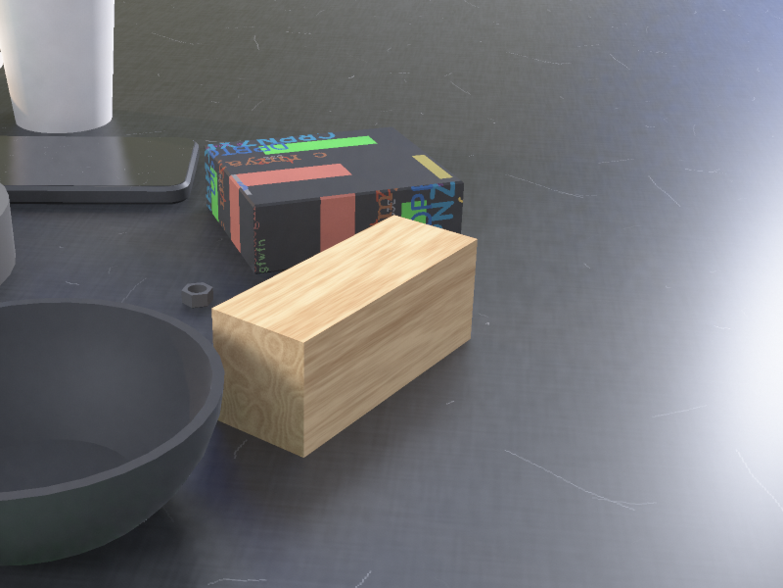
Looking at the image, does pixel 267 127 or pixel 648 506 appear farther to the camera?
pixel 267 127

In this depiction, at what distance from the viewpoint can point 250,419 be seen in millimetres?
335

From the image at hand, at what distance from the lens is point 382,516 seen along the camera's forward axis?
11.96 inches

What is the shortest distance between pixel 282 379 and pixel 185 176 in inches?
8.06

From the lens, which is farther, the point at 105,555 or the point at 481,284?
the point at 481,284

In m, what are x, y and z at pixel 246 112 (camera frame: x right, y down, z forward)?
(-0.077, -0.096, 0.617)

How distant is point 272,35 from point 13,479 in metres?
0.514

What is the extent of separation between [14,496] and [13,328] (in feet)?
0.301

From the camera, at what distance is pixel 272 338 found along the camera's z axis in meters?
0.318

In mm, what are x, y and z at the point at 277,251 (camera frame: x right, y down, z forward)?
(-42, -16, 434)

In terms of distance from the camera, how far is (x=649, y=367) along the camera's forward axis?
380 mm

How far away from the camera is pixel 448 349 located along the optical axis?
1.257 ft

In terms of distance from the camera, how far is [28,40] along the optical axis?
55.2 centimetres

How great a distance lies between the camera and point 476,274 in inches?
17.37

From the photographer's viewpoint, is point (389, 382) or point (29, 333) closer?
point (29, 333)

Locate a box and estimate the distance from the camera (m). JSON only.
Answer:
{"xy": [323, 191], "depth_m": 0.437}

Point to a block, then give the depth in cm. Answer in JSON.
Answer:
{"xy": [343, 331], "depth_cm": 32.6}

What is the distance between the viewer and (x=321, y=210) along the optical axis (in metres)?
0.434

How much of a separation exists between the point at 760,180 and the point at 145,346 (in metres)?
0.334
